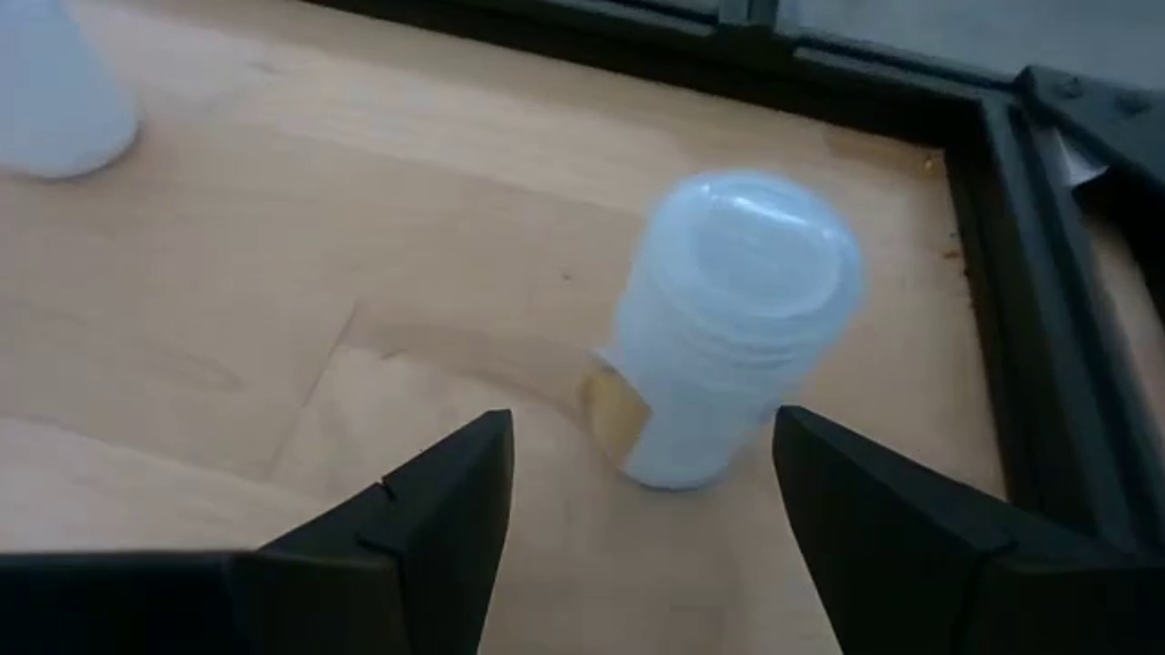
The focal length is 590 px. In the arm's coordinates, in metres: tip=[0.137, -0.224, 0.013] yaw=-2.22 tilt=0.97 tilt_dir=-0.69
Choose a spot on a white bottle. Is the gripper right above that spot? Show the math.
White bottle: at (725, 328)
Spot straight below the gripper: (644, 431)
Offset right in the image: about 0.005 m
Offset up in the image: about -0.003 m
Image right, in the arm's axes = (cos(yaw), sin(yaw)) = (cos(-2.22), sin(-2.22)) = (-0.605, -0.797)
Image up, in the arm's axes = (-sin(yaw), cos(yaw)) = (0.797, -0.605)
Move = offset right * image right + offset up * image up = 0.005 * (-0.605, -0.797) + (-0.003) * (0.797, -0.605) = (-0.005, -0.002) m
Target = tip + move = (0.137, -0.224) + (-0.005, -0.002) = (0.132, -0.226) m
Length of the move = sqrt((-0.005)^2 + (-0.002)^2) = 0.005 m
Lined up (within 0.02 m)? 0.005 < 0.02, so yes
